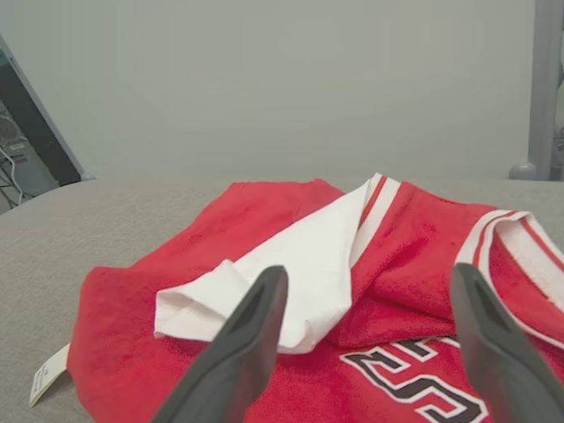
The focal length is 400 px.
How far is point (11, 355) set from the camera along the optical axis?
0.286 meters

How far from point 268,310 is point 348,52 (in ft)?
1.820

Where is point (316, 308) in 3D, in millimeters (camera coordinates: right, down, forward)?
(16, 44, 184)

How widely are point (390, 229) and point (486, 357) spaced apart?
150 mm

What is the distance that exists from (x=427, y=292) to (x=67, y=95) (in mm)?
908

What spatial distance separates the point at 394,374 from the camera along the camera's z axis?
176 mm

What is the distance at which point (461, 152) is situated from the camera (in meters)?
0.575

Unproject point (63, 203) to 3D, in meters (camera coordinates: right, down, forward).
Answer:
(-0.251, -0.009, 0.527)

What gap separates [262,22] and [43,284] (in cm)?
45.4

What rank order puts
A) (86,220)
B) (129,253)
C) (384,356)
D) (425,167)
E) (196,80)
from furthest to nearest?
(196,80)
(425,167)
(86,220)
(129,253)
(384,356)

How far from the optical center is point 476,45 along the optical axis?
48.7 centimetres

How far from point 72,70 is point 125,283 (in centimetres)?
75.3

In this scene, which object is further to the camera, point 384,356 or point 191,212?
point 191,212

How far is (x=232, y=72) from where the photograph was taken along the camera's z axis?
2.258 ft

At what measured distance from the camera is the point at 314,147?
27.38 inches

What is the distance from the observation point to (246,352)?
0.081 meters

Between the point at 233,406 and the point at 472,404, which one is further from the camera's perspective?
the point at 472,404

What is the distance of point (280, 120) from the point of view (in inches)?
27.49

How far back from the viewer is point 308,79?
0.629 meters

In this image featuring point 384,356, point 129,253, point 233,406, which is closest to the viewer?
point 233,406

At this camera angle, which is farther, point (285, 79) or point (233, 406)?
point (285, 79)

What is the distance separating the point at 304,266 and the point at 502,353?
0.139m

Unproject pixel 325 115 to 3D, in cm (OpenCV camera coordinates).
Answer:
(6.9, -15.6, 65.2)
